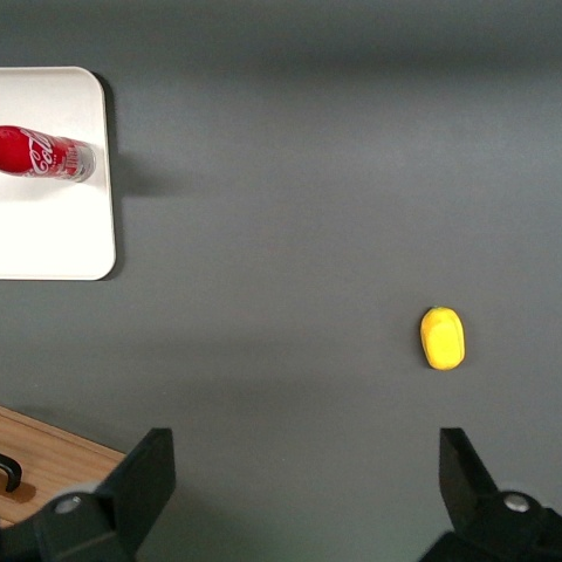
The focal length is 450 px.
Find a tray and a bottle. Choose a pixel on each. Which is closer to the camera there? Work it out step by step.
Tray: at (15, 227), depth ≈ 58.8 cm
Bottle: at (18, 151), depth ≈ 45.0 cm
Compare the depths: 45.0 < 58.8
Closer to the camera: bottle
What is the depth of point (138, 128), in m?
0.561
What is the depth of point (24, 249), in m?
0.592
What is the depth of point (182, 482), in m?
0.637
